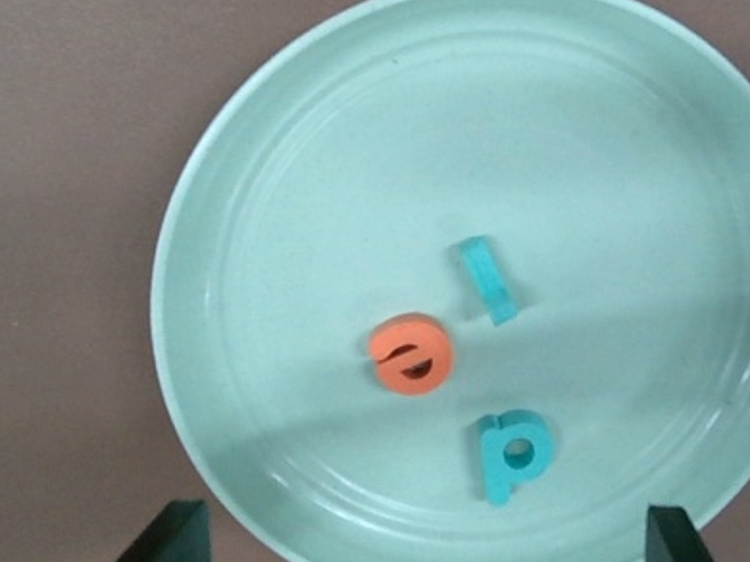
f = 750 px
Find how much the plate located at (541, 118) is above or below the end effector axis, per the wrist camera.
=> up: 92 millimeters
Along the approach axis, how far is the plate located at (541, 118) ahead of the jaws?
=> roughly 72 millimeters
Is the plate located at (541, 118) left or right of the gripper, and by how much?
=> right: 29 millimeters
